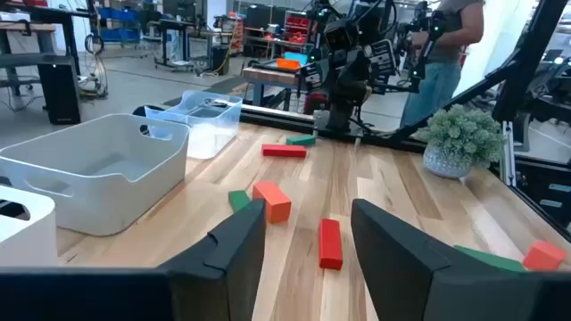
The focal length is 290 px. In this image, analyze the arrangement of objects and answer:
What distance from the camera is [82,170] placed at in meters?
0.413

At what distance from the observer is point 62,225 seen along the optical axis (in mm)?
319

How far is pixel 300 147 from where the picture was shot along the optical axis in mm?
611

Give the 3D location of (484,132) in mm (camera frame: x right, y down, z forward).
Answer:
(351, -54, 509)

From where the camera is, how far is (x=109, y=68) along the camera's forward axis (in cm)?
498.7

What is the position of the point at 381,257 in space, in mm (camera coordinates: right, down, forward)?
(27, 27, 83)

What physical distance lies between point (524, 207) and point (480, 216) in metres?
0.121

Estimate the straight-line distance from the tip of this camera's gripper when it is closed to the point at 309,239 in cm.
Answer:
26.1

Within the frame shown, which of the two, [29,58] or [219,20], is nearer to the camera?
[29,58]

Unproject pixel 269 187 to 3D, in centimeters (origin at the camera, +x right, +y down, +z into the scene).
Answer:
(-2.5, 3.5, 41.0)

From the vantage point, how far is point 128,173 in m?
0.443

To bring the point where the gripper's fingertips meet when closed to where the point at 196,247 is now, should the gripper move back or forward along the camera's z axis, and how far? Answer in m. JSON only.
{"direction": "back", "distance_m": 0.042}

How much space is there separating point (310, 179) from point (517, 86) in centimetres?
51.5

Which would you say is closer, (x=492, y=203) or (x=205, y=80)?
(x=492, y=203)

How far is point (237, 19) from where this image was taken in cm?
456.4

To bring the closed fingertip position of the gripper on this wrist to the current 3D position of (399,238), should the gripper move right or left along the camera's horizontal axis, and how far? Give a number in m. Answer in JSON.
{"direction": "right", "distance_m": 0.019}

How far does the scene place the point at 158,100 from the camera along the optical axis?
367.9cm

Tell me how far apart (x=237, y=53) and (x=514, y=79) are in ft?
15.420

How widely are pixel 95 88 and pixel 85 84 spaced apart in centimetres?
13.3

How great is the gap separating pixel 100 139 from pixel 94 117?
3035 millimetres

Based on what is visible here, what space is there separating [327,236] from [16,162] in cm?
33.8

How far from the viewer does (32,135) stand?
248.3 cm

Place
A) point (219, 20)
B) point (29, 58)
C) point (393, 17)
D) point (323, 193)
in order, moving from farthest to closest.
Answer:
point (219, 20)
point (29, 58)
point (393, 17)
point (323, 193)

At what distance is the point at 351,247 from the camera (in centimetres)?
35.4

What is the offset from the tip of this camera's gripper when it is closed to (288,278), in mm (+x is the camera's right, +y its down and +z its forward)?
(-9, 99, 185)

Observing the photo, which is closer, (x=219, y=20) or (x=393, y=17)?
(x=393, y=17)

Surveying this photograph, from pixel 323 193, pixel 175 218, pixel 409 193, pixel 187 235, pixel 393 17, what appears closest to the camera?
pixel 187 235
